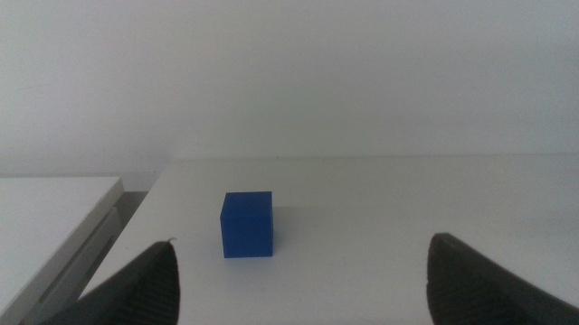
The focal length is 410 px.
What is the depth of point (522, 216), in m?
0.486
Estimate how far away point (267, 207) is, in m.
0.417
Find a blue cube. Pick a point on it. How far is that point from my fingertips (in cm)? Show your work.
Where the fingertips would meet: at (302, 269), depth: about 11.9 cm
Blue cube: at (246, 218), depth: about 40.3 cm
Ahead = object depth - fingertip depth = 40.3 - 11.9 = 28.4 cm
Right of the fingertips: about -4.6 cm
Down from the fingertips: about 2.4 cm
Straight-line distance = sqrt(ahead^2 + right^2 + down^2) = sqrt(28.4^2 + (-4.6)^2 + 2.4^2) = 28.9 cm
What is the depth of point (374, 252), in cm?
43.1
